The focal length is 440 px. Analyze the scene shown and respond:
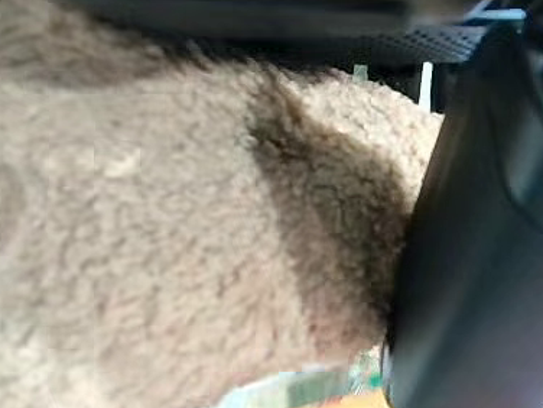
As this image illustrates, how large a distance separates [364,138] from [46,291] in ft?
0.18

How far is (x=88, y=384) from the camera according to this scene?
0.07m

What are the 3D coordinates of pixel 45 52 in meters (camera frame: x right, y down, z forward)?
(-0.032, -0.022, 0.068)

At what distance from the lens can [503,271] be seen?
6.0 cm

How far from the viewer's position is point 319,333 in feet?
0.27

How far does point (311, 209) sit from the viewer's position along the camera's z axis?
0.08m

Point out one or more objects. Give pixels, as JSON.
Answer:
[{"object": "cloth", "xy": [107, 292]}]

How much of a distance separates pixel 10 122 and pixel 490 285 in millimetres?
73

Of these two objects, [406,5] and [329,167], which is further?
[329,167]

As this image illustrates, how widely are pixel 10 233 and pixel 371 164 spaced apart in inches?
2.25

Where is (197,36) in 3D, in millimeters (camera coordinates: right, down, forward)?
(-11, -26, 70)

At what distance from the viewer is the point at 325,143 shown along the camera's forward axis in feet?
0.26

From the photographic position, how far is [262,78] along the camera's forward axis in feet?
0.25

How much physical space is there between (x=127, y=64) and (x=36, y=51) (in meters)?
0.01

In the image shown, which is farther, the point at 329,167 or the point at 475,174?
the point at 329,167

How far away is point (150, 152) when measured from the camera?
71 millimetres

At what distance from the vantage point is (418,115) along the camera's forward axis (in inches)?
3.53
